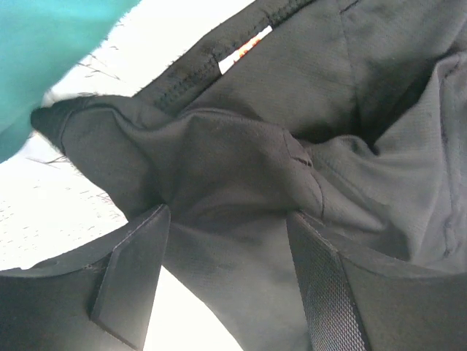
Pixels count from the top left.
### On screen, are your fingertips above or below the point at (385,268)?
above

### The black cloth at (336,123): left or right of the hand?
right

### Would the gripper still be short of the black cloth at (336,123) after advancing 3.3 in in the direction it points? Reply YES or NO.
NO

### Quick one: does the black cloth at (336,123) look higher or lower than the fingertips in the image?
higher

